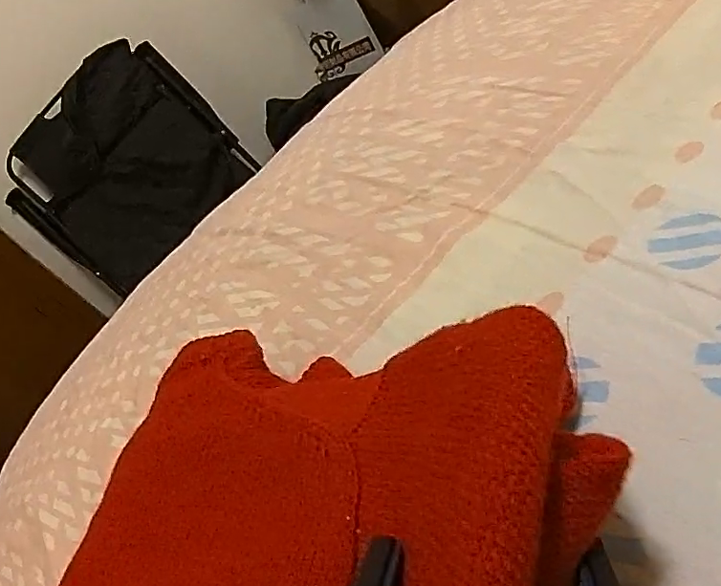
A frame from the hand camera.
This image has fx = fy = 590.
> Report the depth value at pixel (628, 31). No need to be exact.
29cm
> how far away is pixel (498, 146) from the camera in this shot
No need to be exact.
28cm
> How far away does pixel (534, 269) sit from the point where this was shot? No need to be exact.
21cm
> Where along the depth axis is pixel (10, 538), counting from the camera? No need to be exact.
34cm
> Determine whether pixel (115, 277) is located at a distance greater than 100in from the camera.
No
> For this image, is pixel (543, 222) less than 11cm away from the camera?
No
